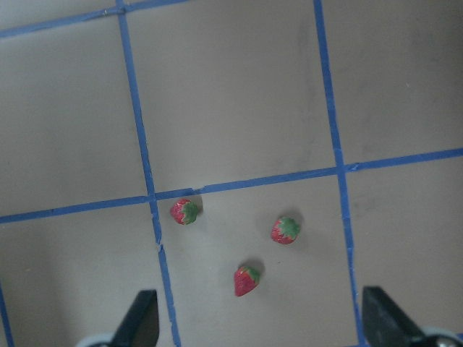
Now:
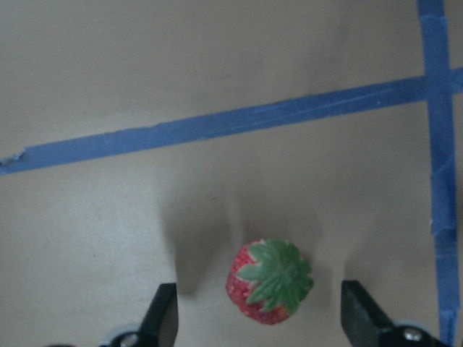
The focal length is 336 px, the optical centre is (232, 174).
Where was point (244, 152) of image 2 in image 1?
[277, 189]
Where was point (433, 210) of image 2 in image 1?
[341, 210]
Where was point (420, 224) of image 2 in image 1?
[337, 215]
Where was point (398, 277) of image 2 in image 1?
[330, 235]
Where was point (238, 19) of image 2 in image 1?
[276, 147]
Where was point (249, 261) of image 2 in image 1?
[279, 222]
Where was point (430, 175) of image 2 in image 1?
[340, 198]
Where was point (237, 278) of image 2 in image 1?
[275, 227]
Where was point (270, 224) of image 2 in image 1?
[285, 214]
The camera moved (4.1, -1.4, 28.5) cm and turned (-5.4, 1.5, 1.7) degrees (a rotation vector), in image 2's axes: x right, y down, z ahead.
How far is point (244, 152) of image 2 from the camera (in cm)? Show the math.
Same point in image 1: (277, 189)
Lens distortion: small
Without the rotation = (277, 189) rotated by (5.4, -1.5, -1.7) degrees = (268, 156)
Disparity in x = 268 - 244 = 24 px
Pixels from centre = 268 - 232 = 36 px
Depth = (focal length * move right - pixels from centre * move ahead) / disparity = (336 * 4.1 - 36 * 28.5) / 24 = (1377.6 - 1026) / 24 = 351.6 / 24 = 14.7 cm
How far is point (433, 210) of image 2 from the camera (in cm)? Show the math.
Same point in image 1: (341, 210)
Lens distortion: small
Without the rotation = (341, 210) rotated by (5.4, -1.5, -1.7) degrees = (331, 175)
Disparity in x = 331 - 433 = -102 px
Pixels from centre = 331 - 232 = 99 px
Depth = (focal length * move right - pixels from centre * move ahead) / disparity = (336 * 4.1 - 99 * 28.5) / (-102) = (1377.6 - 2821.5) / (-102) = -1443.9 / (-102) = 14.2 cm
